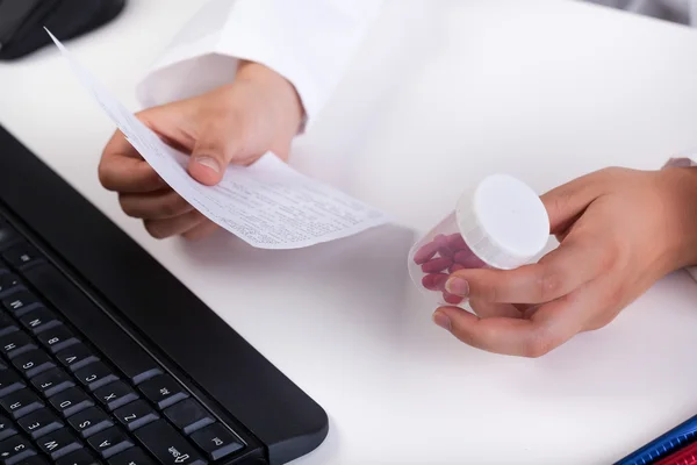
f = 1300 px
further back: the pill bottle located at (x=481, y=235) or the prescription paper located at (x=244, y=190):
The prescription paper.
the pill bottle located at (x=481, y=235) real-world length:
3.2 inches.
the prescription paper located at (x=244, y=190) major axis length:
9.1 inches.
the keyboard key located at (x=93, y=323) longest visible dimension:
3.7 inches.
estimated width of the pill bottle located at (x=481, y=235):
1.7 inches.
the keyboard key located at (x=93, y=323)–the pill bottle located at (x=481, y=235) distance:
9.2 inches.
